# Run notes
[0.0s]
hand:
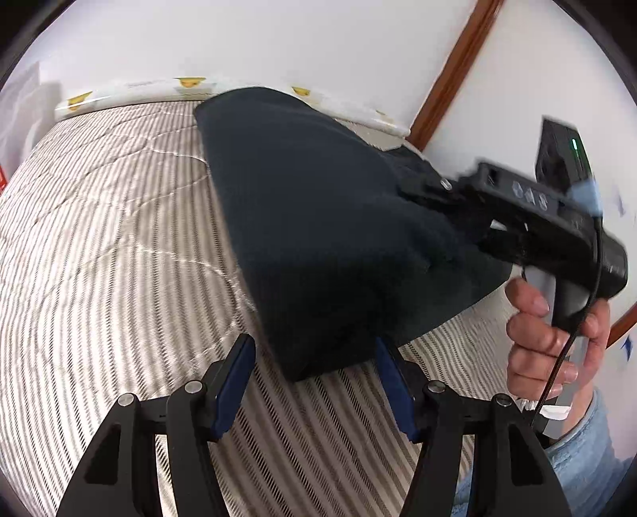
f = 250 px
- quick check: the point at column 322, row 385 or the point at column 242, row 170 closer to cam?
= point at column 322, row 385
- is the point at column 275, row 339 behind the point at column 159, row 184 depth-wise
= no
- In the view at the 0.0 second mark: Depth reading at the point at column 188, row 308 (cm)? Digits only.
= 12.7
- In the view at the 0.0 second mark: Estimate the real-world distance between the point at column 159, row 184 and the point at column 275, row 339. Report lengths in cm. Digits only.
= 17.8
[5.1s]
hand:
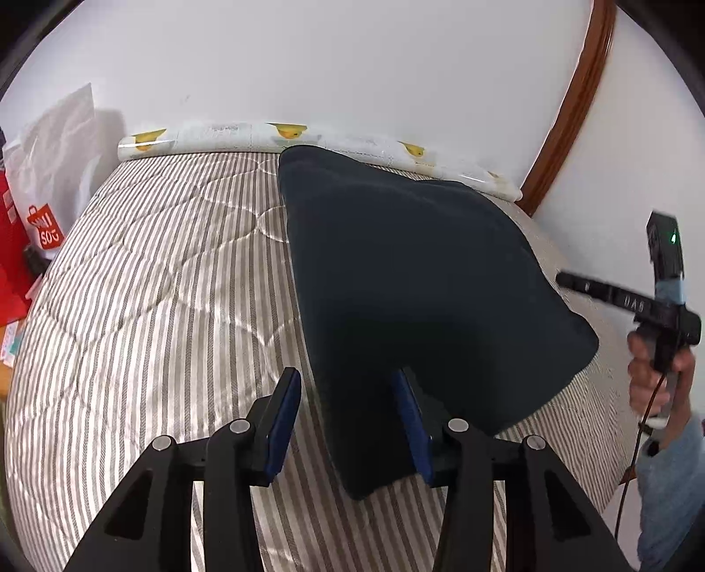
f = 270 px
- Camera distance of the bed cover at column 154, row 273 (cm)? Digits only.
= 18.0
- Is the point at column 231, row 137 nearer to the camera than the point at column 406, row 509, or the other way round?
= point at column 406, row 509
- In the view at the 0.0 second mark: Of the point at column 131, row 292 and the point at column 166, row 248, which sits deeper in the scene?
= point at column 166, row 248
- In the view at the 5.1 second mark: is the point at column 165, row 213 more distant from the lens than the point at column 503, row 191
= no
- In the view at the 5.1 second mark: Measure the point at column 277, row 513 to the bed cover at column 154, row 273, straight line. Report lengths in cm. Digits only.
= 19.7
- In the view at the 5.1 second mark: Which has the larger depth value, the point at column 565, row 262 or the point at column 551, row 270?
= point at column 565, row 262
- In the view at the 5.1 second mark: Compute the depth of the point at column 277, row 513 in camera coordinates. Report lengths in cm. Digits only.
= 10.5
